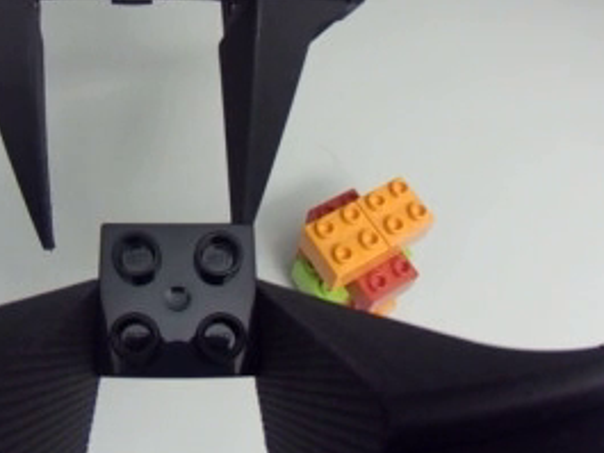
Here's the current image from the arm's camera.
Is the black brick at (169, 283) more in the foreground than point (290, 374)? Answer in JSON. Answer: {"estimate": false}
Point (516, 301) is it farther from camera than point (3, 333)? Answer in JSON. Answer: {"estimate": true}
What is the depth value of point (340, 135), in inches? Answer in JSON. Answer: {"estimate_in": 15.4}
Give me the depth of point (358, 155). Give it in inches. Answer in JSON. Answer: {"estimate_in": 15.1}
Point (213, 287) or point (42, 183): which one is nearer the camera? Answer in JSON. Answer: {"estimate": "point (213, 287)"}
